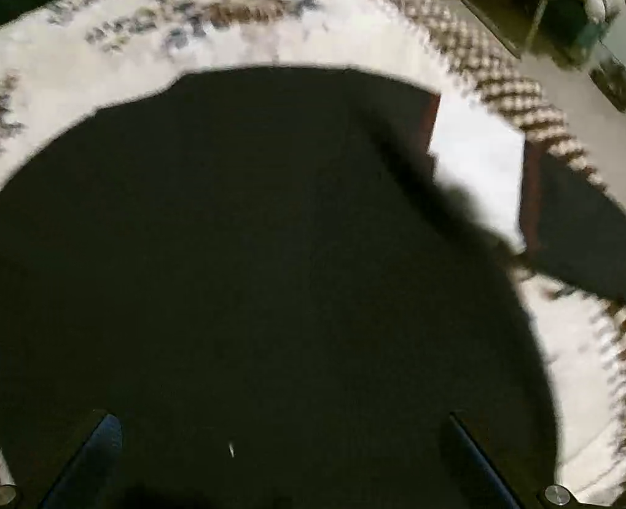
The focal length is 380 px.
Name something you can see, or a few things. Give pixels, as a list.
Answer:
- black sweater (258, 280)

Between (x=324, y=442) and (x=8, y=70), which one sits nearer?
(x=324, y=442)

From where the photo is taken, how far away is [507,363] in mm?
148

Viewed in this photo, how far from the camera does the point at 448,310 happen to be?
157mm

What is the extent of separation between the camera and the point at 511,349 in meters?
0.151

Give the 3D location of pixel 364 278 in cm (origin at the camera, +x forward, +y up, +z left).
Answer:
(16.0, -1.0, -2.2)

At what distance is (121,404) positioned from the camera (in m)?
0.128

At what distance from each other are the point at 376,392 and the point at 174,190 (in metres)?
0.127

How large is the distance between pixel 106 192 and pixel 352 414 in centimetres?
15.3

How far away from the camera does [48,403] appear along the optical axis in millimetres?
122

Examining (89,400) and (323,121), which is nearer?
(89,400)

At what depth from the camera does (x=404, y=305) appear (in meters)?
0.156

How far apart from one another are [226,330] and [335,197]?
77mm

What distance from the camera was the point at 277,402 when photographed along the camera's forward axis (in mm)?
136

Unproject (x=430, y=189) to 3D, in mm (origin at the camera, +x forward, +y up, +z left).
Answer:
(177, 32, -57)

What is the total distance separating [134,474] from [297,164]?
6.13 inches

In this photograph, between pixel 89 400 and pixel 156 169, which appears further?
pixel 156 169

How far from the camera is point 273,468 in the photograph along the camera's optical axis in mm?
125
